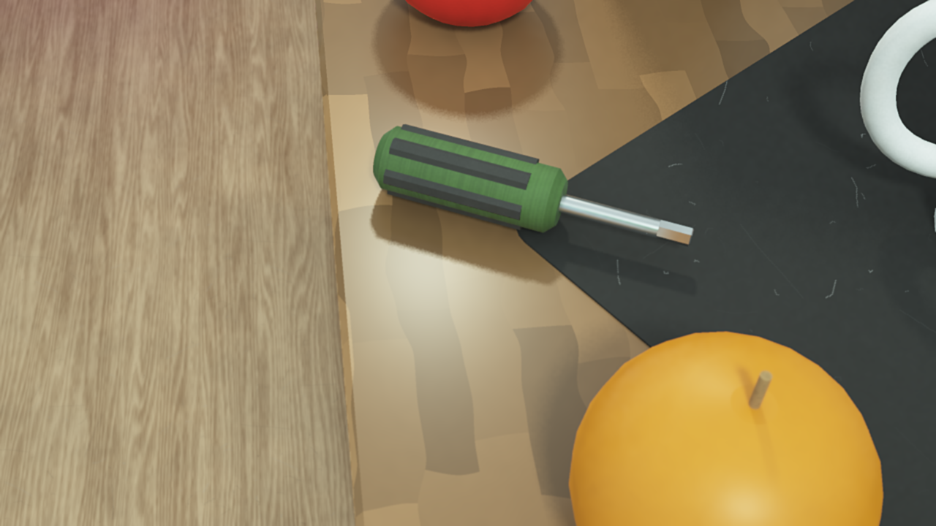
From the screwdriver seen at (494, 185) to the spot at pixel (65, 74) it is 46.3 inches.
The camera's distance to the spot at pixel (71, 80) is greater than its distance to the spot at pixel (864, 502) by 44.9 inches.
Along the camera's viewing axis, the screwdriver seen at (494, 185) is 13.3 inches out.
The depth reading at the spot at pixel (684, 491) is 9.0 inches.
